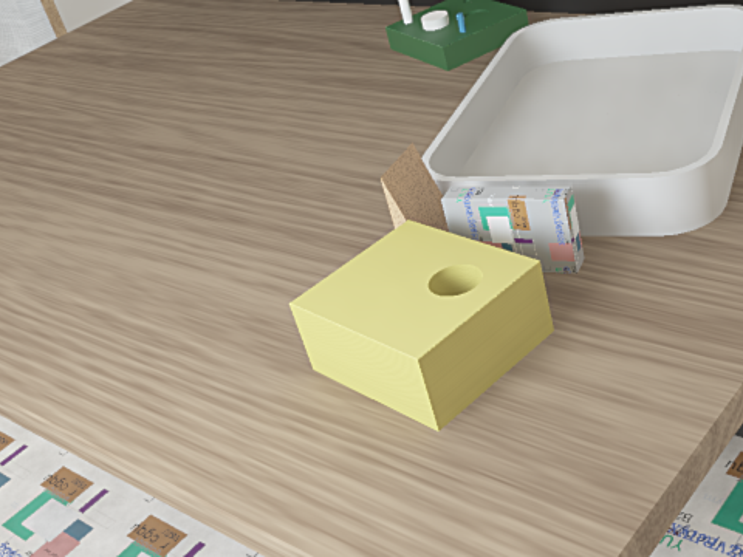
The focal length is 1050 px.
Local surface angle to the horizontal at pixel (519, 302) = 90°
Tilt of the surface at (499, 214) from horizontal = 90°
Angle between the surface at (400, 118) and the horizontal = 0°
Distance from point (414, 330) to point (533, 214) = 0.168 m
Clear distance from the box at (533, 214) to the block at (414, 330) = 0.029 m
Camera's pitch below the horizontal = 31°
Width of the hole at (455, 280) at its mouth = 0.041 m
